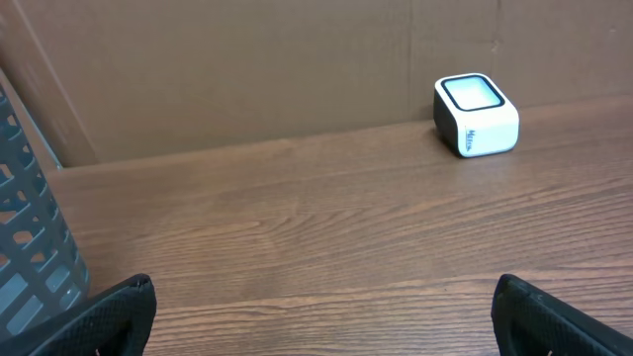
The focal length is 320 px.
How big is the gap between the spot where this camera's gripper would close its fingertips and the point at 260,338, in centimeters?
20.4

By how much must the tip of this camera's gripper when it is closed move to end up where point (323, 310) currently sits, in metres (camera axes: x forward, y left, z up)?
(0.187, -0.006, -0.081)

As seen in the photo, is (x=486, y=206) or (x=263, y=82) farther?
(x=263, y=82)

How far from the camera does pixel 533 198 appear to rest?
37.3cm

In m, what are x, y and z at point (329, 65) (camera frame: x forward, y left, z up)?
(0.571, -0.021, 0.202)

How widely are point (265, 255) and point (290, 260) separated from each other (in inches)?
1.19

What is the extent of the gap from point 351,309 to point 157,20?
554 millimetres

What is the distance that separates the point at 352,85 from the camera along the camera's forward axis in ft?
1.93

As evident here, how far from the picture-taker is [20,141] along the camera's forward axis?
22.6 cm

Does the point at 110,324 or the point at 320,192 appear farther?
the point at 320,192

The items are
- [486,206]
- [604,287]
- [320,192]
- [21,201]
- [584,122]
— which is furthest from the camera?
[584,122]

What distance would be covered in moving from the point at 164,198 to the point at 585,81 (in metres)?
0.75

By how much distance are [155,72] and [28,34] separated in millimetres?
221

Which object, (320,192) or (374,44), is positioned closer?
(320,192)

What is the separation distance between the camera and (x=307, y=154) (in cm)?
55.2

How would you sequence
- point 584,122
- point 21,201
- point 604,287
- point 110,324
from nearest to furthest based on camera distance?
point 110,324, point 21,201, point 604,287, point 584,122

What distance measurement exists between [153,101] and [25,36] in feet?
0.76

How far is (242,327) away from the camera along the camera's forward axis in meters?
0.28

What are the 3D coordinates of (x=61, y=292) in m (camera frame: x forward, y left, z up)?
(0.257, 0.207, -0.091)

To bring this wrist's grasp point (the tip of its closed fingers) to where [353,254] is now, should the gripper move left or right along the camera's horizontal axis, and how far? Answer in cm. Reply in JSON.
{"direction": "right", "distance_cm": 3.8}

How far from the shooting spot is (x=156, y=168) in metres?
0.59

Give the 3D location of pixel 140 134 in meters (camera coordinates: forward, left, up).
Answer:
(0.651, 0.361, 0.090)

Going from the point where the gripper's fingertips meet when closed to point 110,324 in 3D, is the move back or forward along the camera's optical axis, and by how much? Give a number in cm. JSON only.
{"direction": "back", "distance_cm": 1.9}

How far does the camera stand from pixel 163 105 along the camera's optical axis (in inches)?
24.34

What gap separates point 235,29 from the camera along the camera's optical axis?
54.5 cm

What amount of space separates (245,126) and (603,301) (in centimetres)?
56.8

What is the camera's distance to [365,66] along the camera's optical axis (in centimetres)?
57.1
